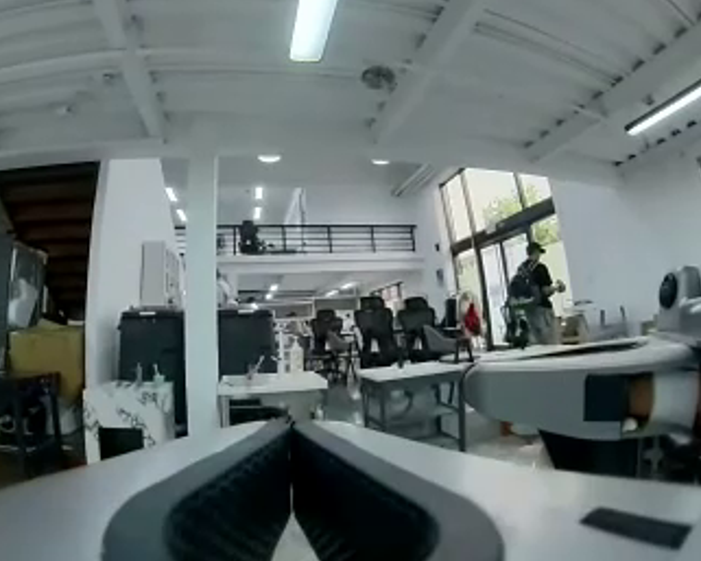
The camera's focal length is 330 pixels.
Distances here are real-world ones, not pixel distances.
Now find how far the point at column 119, row 156 is from the point at column 267, row 151. 1.3 m
The point at column 42, row 147 and the point at column 16, row 223: which one is nearer to the camera? the point at column 42, row 147
How far does the camera sit from the point at column 121, row 239? 2.5 m
Let me know the depth of the point at column 267, row 14. 1.5 m
Estimate the camera's range to the point at column 470, row 158. 3.1 m
